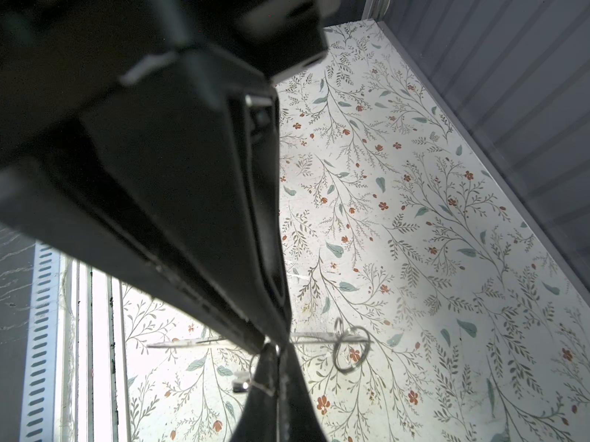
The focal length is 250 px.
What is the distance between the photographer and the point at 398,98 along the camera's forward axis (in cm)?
58.3

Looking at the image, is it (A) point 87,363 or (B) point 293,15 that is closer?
(B) point 293,15

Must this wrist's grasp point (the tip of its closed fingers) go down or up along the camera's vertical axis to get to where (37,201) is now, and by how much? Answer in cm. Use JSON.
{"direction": "up", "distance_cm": 5.2}

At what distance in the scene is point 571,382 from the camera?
38.7cm

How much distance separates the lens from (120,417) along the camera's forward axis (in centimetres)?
31.8

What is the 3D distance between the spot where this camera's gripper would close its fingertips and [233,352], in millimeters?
305

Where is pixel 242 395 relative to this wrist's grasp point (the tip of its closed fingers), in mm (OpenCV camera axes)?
(-66, 175, 246)

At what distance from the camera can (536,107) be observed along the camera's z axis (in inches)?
18.03

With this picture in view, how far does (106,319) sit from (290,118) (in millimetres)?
477

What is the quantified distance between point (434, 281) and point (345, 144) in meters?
0.289

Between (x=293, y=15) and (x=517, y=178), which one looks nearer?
(x=293, y=15)

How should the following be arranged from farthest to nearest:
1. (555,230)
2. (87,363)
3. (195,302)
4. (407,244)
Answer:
1. (555,230)
2. (407,244)
3. (87,363)
4. (195,302)

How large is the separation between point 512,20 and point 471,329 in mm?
501

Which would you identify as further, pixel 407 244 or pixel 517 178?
pixel 517 178

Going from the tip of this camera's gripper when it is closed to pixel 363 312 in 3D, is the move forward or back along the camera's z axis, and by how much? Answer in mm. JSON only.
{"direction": "forward", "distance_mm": 302}

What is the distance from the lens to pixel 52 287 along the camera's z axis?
366 millimetres

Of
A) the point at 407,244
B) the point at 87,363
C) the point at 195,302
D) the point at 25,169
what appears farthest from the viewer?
the point at 407,244

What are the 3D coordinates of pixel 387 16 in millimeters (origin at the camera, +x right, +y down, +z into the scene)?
(263, -548, 715)

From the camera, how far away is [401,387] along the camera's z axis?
0.363m

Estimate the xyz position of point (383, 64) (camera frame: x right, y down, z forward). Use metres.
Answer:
(0.218, -0.366, 0.625)

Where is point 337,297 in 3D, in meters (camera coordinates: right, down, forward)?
(0.065, 0.114, 0.402)

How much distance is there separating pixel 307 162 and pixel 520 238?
403 mm

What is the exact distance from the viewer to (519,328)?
1.344ft

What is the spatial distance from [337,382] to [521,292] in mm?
334

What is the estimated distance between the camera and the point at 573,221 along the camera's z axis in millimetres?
459

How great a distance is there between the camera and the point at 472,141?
0.557 metres

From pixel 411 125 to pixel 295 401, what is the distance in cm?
59.9
